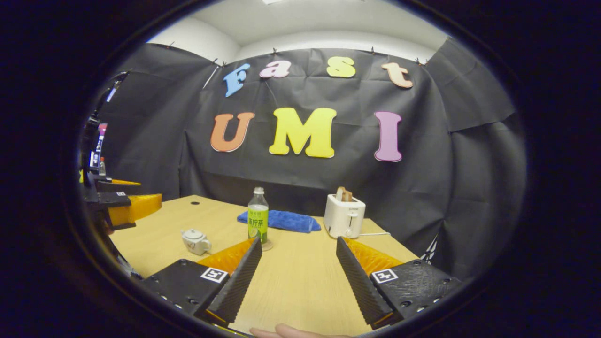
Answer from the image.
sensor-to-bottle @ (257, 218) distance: 393 millimeters
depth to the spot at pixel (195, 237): 271 millimeters
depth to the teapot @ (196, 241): 268 millimeters
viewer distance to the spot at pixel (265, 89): 879 millimeters
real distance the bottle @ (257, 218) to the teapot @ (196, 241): 191 millimeters
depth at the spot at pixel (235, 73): 958 millimeters
